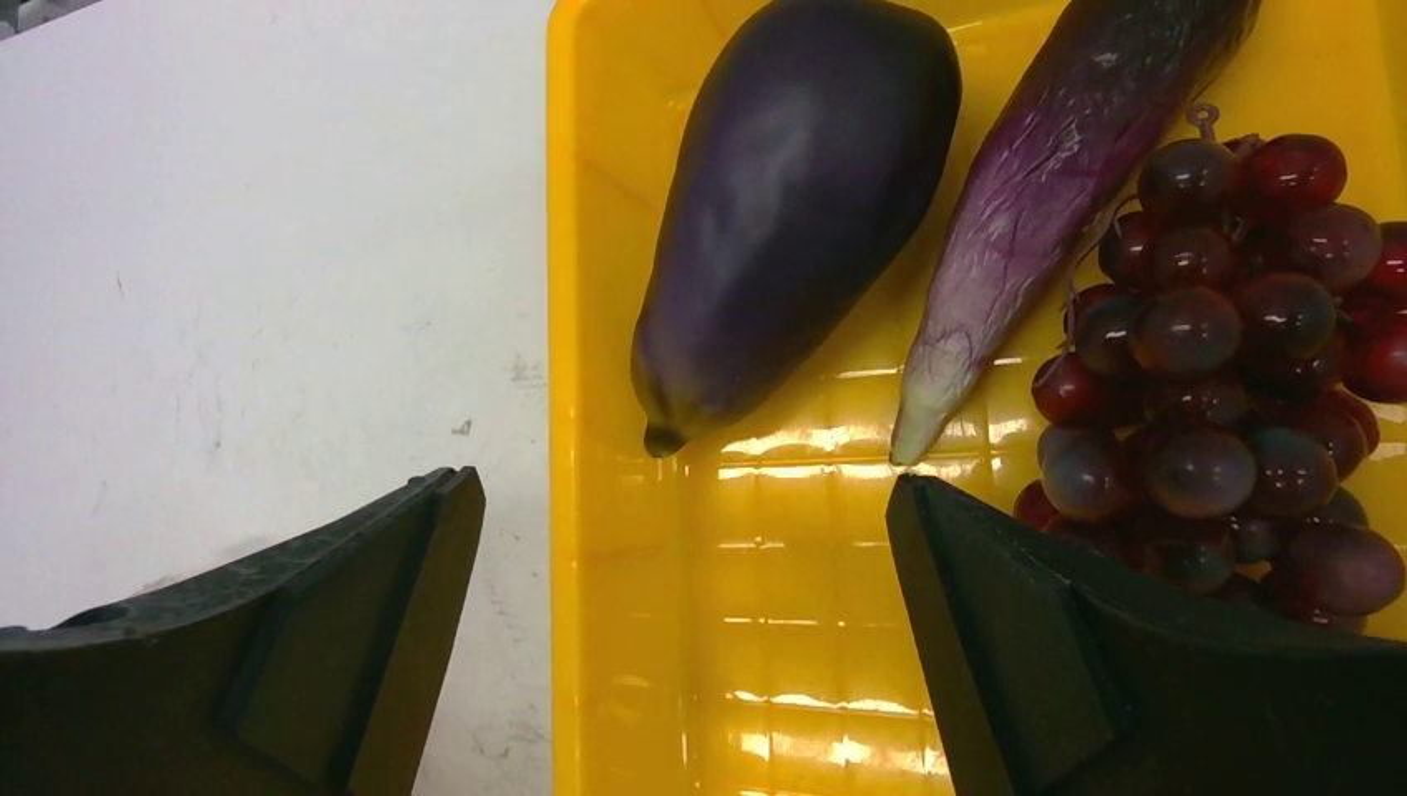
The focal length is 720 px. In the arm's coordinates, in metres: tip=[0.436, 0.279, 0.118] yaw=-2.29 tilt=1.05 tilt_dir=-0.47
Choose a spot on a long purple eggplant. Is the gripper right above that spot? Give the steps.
Long purple eggplant: pixel (1130, 57)
Where the gripper would land: (813, 486)
Gap right in the picture ≈ 0.097 m
Gap up in the picture ≈ 0.109 m
Picture right, in the arm's axes = (cos(yaw), sin(yaw)) = (cos(-2.29), sin(-2.29)) = (-0.659, -0.752)
Picture up, in the arm's axes = (-sin(yaw), cos(yaw)) = (0.752, -0.659)
Move = gap right * picture right + gap up * picture up = 0.097 * (-0.659, -0.752) + 0.109 * (0.752, -0.659) = (0.018, -0.145) m
New position = tip + move = (0.436, 0.279) + (0.018, -0.145) = (0.454, 0.134) m
Length of the move = sqrt(0.018^2 + (-0.145)^2) = 0.146 m
Lined up (within 0.02 m)? 0.146 >= 0.02, so no
